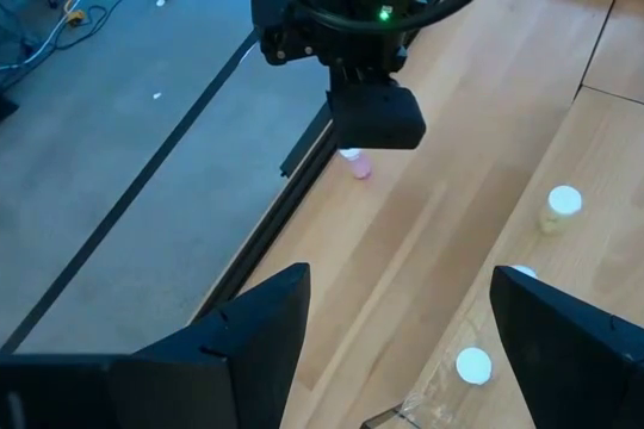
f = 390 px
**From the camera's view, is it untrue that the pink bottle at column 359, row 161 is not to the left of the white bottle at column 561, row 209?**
yes

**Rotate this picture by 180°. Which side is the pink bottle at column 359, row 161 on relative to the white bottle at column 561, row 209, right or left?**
right

